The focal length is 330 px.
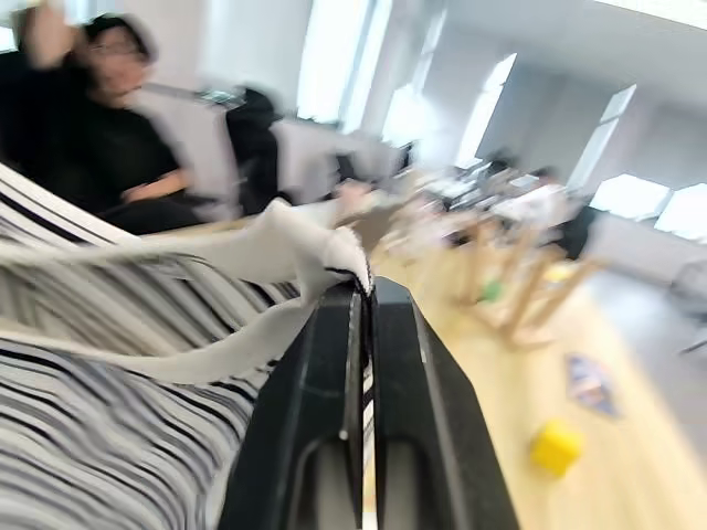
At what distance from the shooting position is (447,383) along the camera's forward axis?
63mm

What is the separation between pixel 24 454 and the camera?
0.19 metres

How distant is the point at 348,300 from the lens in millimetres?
79

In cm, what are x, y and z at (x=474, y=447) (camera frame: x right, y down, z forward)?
(1.9, 2.7, 5.3)

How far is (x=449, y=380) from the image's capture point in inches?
2.52

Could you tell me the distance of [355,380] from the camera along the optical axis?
64mm

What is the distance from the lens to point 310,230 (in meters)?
0.10

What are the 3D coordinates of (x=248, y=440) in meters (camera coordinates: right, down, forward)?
(-0.019, 0.028, 0.058)

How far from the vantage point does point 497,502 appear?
0.05 m

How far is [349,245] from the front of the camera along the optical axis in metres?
0.09

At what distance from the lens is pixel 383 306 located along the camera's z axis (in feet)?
0.25

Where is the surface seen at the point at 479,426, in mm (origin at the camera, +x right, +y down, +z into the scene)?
(21, 25, 58)
